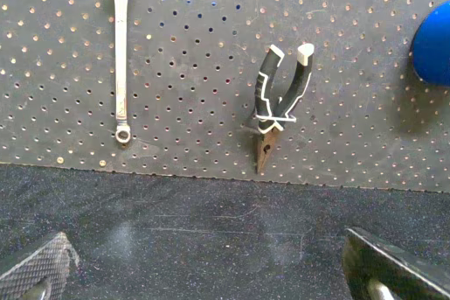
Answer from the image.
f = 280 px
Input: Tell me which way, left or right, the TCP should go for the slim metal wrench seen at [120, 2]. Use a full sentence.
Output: The side of the gripper that the slim metal wrench seen at [120, 2] is on is the left.
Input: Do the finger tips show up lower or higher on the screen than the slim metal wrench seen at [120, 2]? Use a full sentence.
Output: The finger tips are lower in the 2D image.
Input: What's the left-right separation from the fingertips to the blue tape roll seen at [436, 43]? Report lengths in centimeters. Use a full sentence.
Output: Lining my fingers up with the blue tape roll seen at [436, 43] takes a sideways move of 22.5 centimeters right.
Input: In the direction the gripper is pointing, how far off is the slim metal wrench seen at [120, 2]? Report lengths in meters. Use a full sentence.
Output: Only counting the approach direction, the slim metal wrench seen at [120, 2] is forward of the fingertip plane by 0.233 meters.
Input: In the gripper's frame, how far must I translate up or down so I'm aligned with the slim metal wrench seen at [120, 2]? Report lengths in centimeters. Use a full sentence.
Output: The up/down offset of the slim metal wrench seen at [120, 2] from the tool axis, in the end effector's frame, is 7.4 centimeters up.
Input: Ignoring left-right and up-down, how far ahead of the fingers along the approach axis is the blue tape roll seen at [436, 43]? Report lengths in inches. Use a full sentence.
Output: In the pointing direction, the distance still to close between the jaws and the blue tape roll seen at [436, 43] is 9.6 inches.
